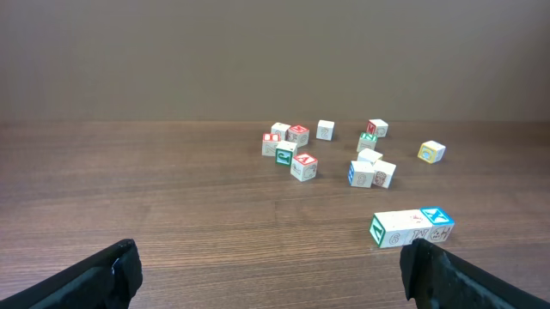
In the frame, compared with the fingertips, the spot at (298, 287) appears lower.
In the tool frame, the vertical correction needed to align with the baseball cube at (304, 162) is 0.124 m down.
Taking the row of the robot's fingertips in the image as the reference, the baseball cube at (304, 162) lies above it.
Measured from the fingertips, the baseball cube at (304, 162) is 0.332 m away.
